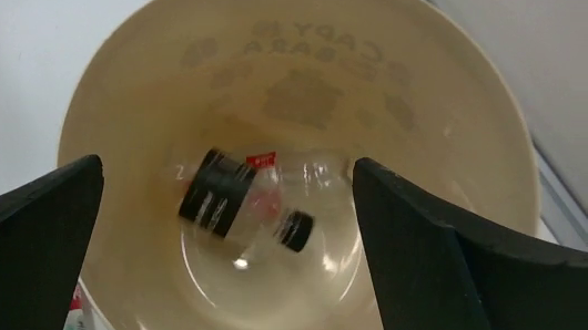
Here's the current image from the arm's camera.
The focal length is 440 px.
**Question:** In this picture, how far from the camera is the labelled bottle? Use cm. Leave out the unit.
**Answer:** 34.2

